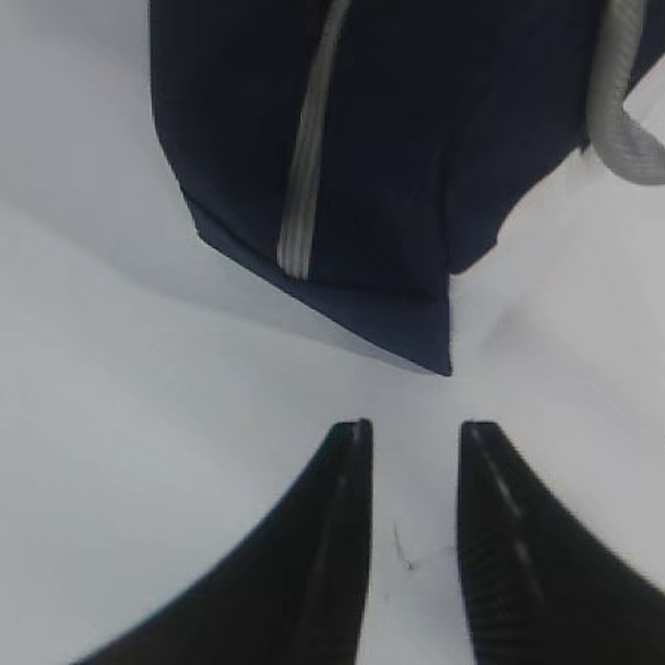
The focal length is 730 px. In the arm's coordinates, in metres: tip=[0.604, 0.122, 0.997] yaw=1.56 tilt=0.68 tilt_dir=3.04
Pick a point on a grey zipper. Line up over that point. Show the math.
Grey zipper: at (293, 249)
Going straight down, the gripper lands at: (373, 509)
Offset right in the picture ≈ -0.035 m
Offset up in the picture ≈ 0.098 m
Picture right, in the arm's axes = (cos(yaw), sin(yaw)) = (cos(1.56), sin(1.56)) = (0.011, 1.000)
Picture up, in the arm's axes = (-sin(yaw), cos(yaw)) = (-1.000, 0.011)
Move = offset right × picture right + offset up × picture up = -0.035 × (0.011, 1.000) + 0.098 × (-1.000, 0.011) = (-0.098, -0.034) m
Goal = tip + move = (0.604, 0.122) + (-0.098, -0.034) = (0.506, 0.088) m
Length of the move = √((-0.098)² + (-0.034)²) = 0.104 m
Already lined up (within 0.02 m)? 0.104 ≥ 0.02, so no
